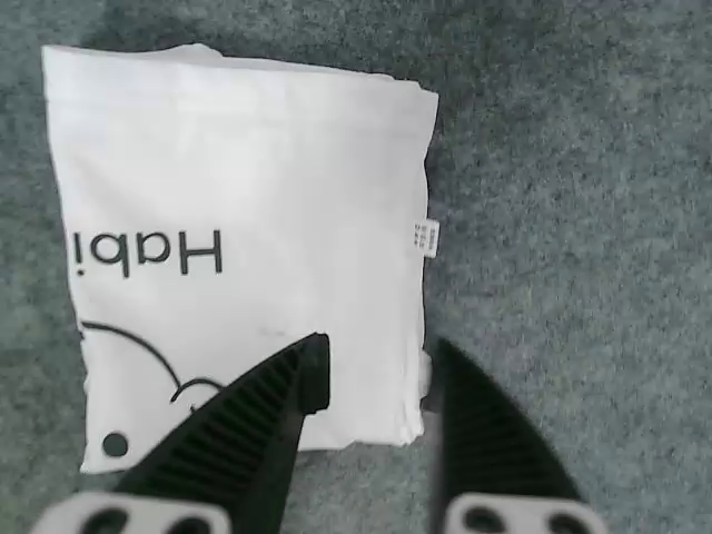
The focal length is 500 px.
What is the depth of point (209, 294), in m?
0.21
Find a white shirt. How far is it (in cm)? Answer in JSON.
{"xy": [245, 234], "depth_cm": 20.8}
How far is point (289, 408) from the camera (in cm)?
10.6
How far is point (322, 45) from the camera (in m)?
0.21
